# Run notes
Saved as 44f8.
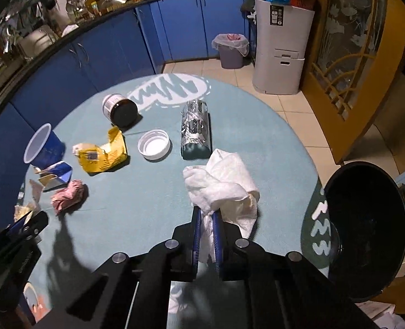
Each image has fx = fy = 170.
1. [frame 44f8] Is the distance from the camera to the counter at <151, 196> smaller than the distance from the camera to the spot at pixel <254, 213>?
no
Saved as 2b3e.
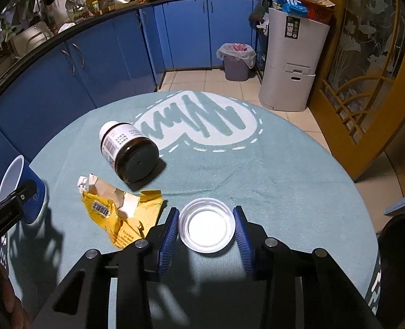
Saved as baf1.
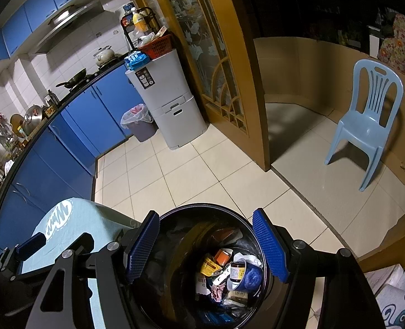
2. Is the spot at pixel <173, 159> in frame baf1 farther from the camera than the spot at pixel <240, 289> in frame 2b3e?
yes
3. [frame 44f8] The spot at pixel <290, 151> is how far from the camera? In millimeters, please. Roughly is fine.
about 186 millimetres
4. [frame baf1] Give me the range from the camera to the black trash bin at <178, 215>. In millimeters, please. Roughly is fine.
about 283 millimetres
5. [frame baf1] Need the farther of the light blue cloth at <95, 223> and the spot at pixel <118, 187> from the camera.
the spot at pixel <118, 187>
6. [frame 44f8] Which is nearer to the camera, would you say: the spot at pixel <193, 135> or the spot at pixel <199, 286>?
the spot at pixel <199, 286>
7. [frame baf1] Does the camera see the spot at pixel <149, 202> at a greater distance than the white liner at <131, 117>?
no
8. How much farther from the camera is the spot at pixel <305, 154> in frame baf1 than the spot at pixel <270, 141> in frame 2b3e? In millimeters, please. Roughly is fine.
699 millimetres
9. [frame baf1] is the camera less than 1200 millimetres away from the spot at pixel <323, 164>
yes
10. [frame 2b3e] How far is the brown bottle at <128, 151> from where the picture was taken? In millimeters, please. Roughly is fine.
about 125 millimetres
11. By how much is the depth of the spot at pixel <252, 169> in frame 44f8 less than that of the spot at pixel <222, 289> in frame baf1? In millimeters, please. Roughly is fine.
141 millimetres
